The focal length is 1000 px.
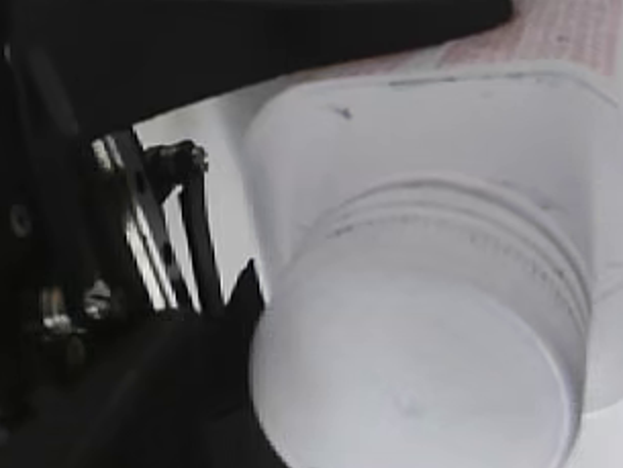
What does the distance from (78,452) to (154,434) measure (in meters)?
0.015

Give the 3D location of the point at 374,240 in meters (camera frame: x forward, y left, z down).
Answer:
(0.122, -0.008, 0.001)

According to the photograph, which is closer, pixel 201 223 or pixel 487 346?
pixel 487 346

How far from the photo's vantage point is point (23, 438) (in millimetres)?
93

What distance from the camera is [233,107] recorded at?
0.254 meters

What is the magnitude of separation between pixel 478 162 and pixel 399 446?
39 mm

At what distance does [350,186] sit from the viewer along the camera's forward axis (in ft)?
0.468

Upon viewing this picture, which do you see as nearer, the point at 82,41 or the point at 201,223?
the point at 82,41

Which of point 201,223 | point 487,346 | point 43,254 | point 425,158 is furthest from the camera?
point 201,223

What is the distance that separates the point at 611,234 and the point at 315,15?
5.6cm

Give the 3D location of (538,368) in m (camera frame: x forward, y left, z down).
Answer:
(0.116, -0.026, 0.016)

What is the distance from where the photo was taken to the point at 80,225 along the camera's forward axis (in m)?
0.175

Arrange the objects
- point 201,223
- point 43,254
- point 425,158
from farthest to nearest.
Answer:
point 201,223 → point 43,254 → point 425,158

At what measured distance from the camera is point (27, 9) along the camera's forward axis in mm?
155

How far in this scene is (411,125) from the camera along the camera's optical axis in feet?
0.455

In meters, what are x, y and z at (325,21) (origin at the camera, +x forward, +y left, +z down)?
(0.154, -0.002, -0.033)

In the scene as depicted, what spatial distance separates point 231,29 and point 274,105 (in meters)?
0.017

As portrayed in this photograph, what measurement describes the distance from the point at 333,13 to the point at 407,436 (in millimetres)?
66

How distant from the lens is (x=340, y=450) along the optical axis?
0.129 meters

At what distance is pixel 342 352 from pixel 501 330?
2.0 cm

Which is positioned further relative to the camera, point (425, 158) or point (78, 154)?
point (78, 154)

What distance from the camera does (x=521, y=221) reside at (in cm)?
12.7

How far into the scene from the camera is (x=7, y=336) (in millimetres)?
167
